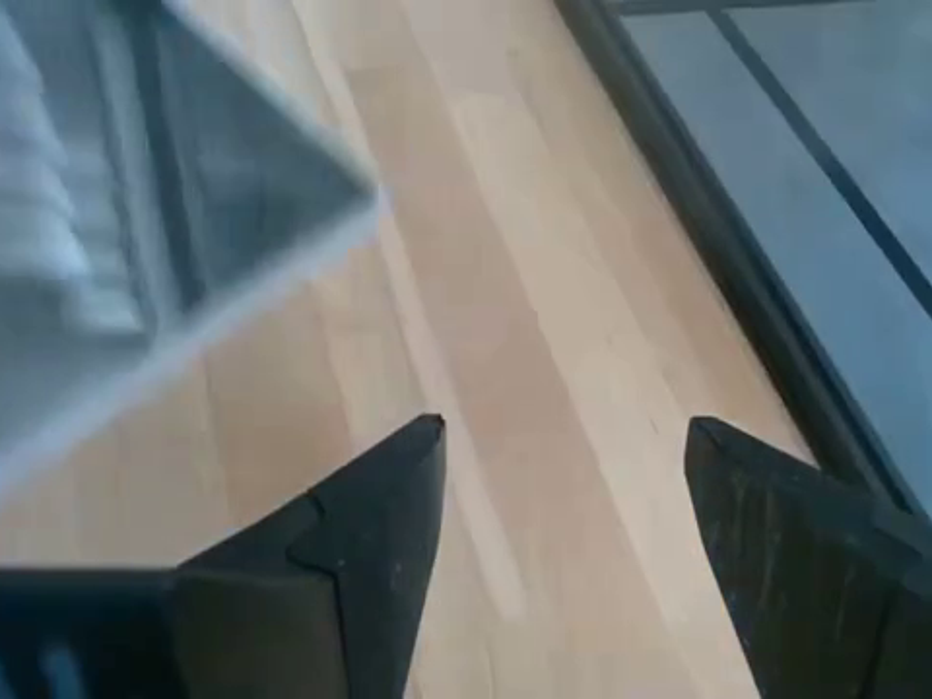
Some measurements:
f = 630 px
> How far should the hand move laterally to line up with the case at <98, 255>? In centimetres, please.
It comes to 18.2 cm left.
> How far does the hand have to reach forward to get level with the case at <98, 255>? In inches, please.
6.5 in more.
